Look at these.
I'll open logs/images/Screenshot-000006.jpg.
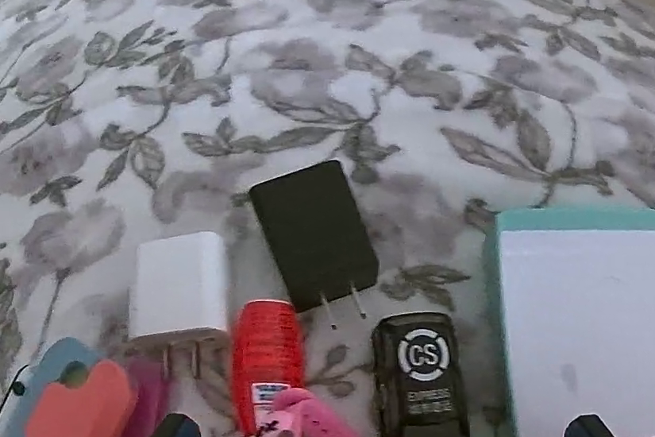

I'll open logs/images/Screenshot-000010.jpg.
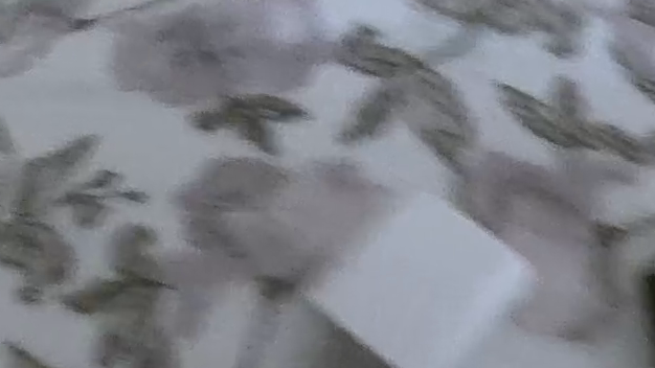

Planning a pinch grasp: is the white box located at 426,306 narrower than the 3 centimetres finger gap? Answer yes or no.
No.
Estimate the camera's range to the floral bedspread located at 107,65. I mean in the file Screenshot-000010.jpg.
19.5 centimetres.
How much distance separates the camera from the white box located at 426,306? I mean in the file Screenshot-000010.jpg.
15.1 centimetres.
